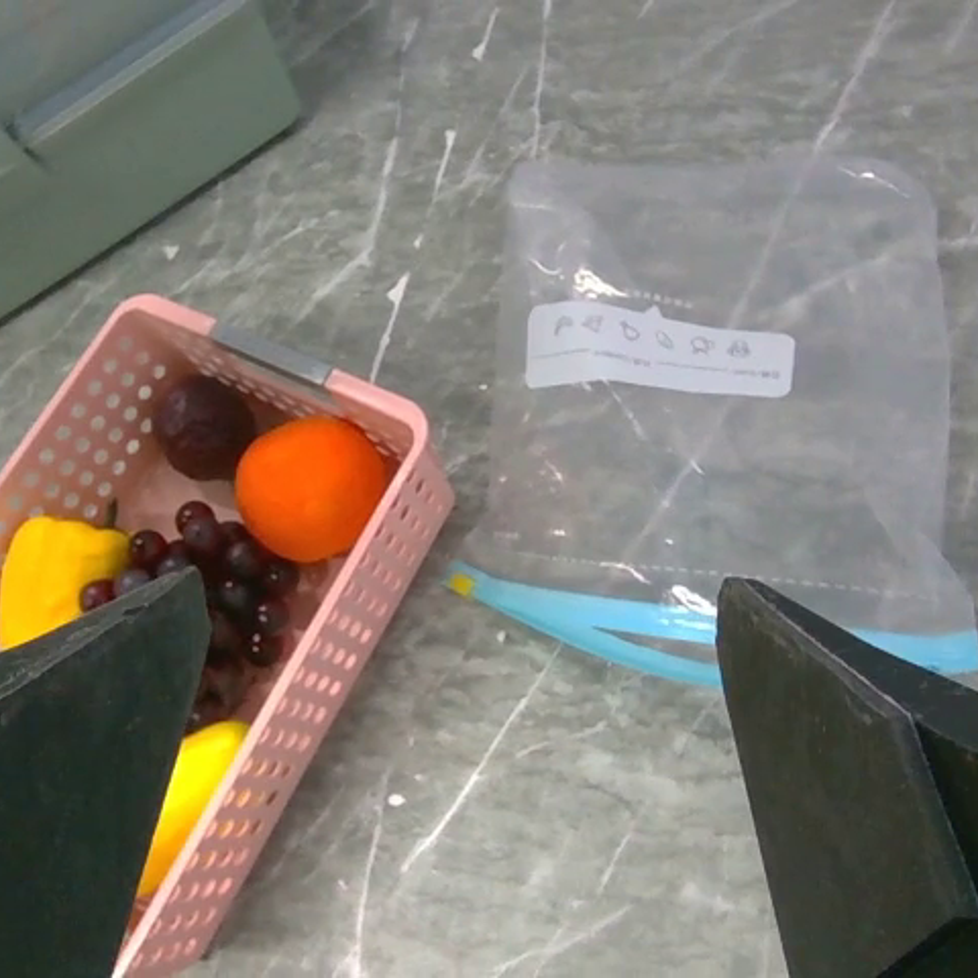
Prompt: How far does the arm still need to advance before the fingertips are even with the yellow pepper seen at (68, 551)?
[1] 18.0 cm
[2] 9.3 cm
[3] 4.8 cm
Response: [1] 18.0 cm

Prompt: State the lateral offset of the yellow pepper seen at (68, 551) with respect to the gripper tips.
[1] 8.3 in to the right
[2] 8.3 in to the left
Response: [2] 8.3 in to the left

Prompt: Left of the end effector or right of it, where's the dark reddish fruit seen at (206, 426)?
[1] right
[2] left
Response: [2] left

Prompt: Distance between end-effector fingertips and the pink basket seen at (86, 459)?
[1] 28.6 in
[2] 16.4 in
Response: [2] 16.4 in

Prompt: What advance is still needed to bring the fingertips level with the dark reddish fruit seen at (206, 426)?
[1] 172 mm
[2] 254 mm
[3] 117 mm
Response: [2] 254 mm

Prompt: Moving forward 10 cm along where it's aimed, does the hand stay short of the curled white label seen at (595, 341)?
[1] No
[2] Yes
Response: [2] Yes

